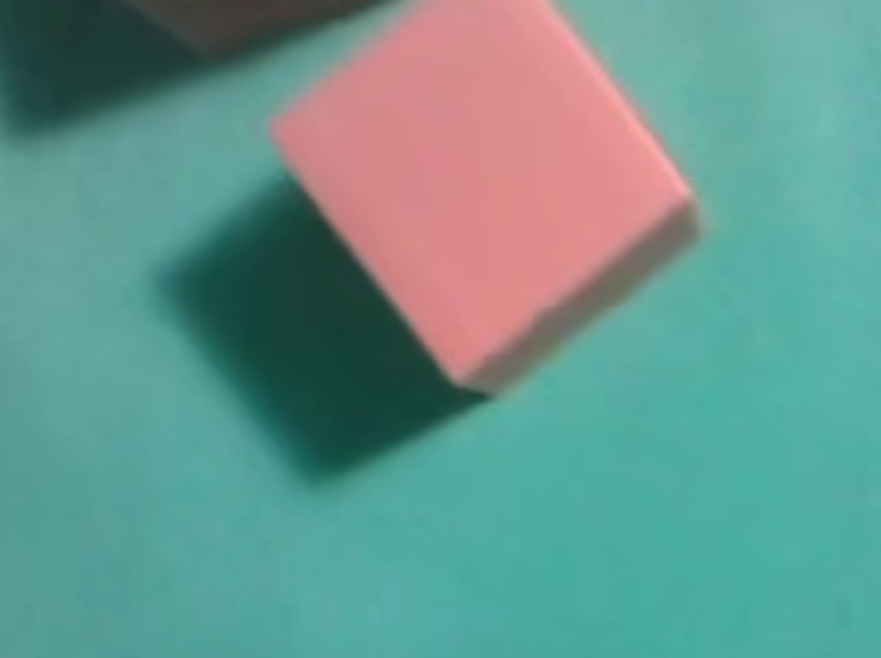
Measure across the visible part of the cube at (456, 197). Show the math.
Physical size ≈ 2.9 cm
Opposite edges: (367, 266), (608, 82)
Size in pixels = √((608 − 367)² + (266 − 82)²) = 303 px
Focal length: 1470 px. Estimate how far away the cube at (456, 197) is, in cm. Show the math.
Depth = focal length × physical size ÷ size in pixels = 1470 × 2.9 ÷ 303 = 14.1 cm
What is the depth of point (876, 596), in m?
0.171
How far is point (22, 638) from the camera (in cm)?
17.8
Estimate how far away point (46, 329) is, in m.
0.175
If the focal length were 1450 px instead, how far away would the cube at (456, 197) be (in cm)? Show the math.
Depth = focal length × physical size ÷ size in pixels = 1450 × 2.9 ÷ 303 = 13.9 cm
